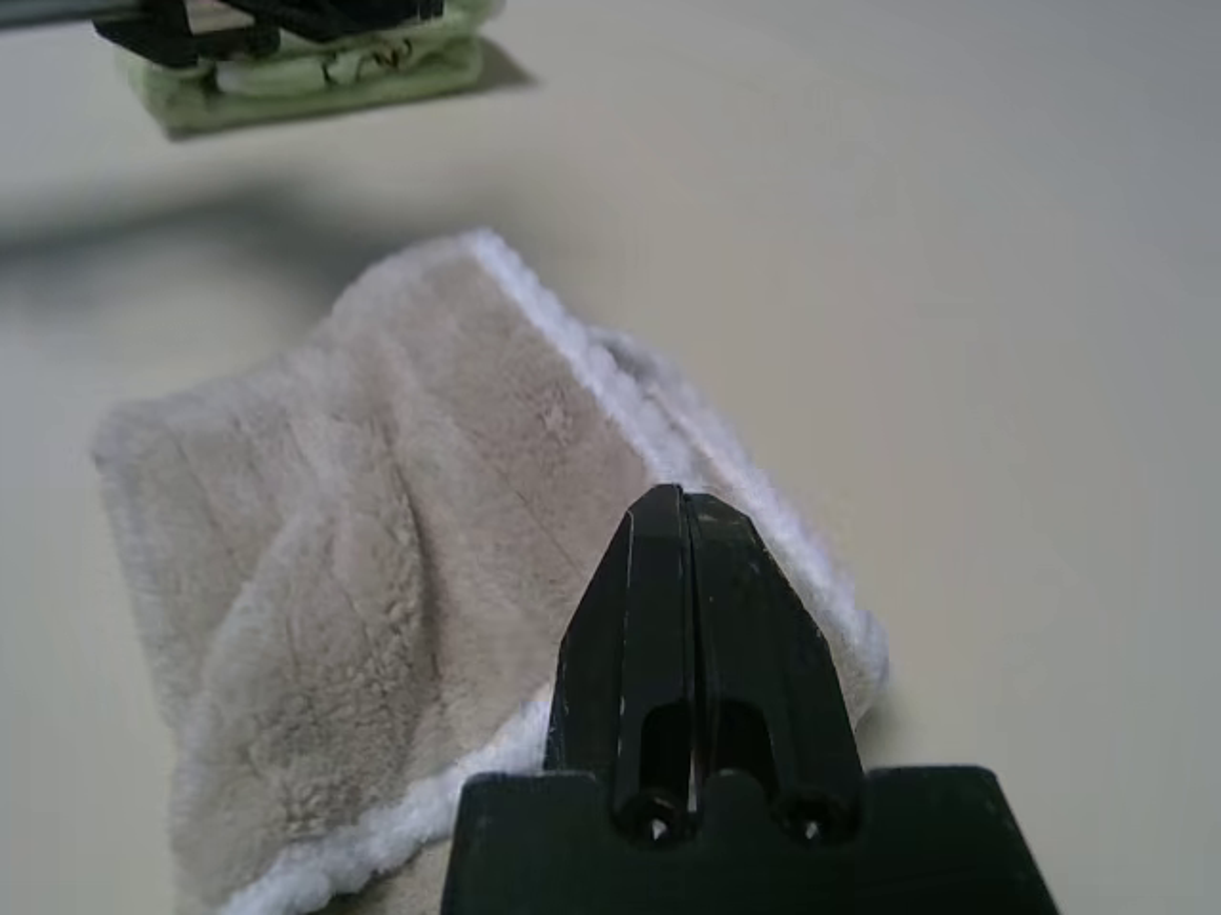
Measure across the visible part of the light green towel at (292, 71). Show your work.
Actual size ≈ 16.8 cm
Endpoints: (137, 97), (478, 42)
Size in the image = √((478 - 137)² + (97 - 42)²) = 345 px
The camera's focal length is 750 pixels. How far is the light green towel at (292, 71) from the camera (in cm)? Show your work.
Distance from the camera = focal length · actual size / size in the image = 750 · 16.8 / 345 = 36.5 cm
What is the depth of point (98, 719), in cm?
17.0
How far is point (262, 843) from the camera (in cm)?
12.1
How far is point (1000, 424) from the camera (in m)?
0.266
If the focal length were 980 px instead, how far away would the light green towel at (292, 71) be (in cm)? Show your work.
Distance from the camera = focal length · actual size / size in the image = 980 · 16.8 / 345 = 47.7 cm
